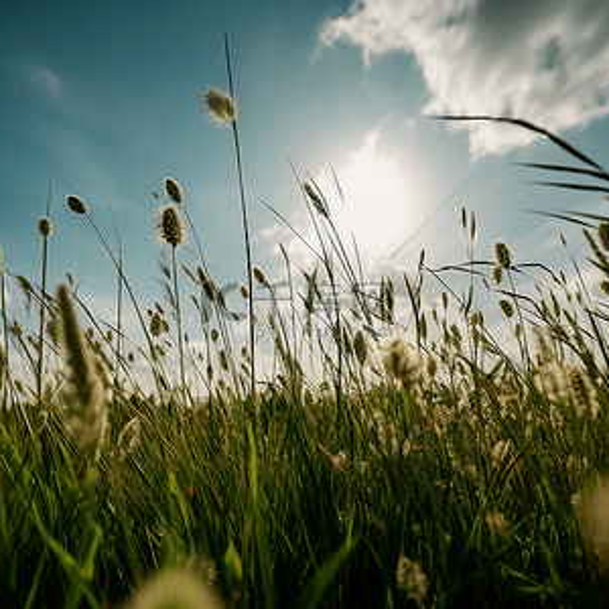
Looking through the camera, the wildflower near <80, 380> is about twenty-one centimetres away.
